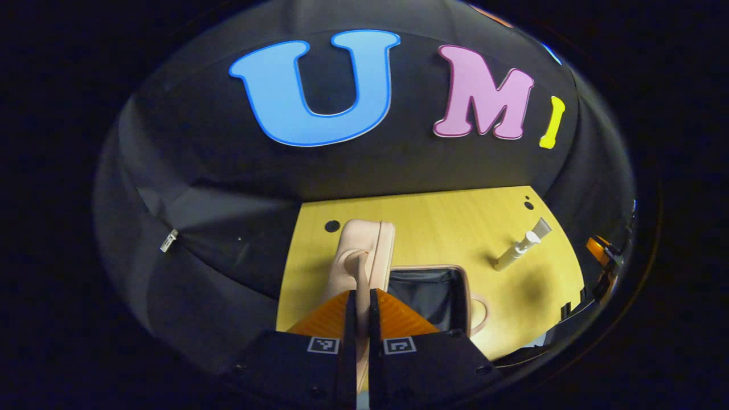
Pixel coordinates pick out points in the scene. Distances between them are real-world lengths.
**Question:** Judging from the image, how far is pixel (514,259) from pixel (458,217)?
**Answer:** Best guess: 26.7 centimetres.

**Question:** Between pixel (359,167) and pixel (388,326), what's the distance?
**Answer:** Around 46.8 centimetres.

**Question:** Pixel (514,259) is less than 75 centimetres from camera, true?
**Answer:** yes

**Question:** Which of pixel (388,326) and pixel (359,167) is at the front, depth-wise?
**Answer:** That's pixel (388,326).

